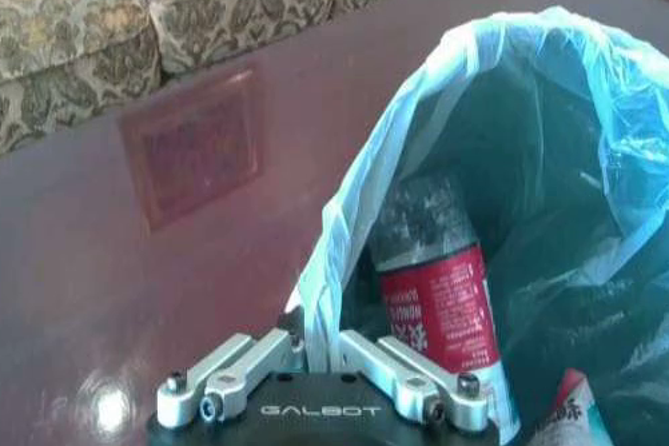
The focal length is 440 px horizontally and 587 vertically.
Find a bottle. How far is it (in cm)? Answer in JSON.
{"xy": [439, 301], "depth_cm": 25.1}
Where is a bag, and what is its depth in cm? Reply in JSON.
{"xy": [480, 95], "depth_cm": 25.8}
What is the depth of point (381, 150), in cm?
21.6
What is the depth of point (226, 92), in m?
0.784
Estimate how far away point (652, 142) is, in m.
0.231
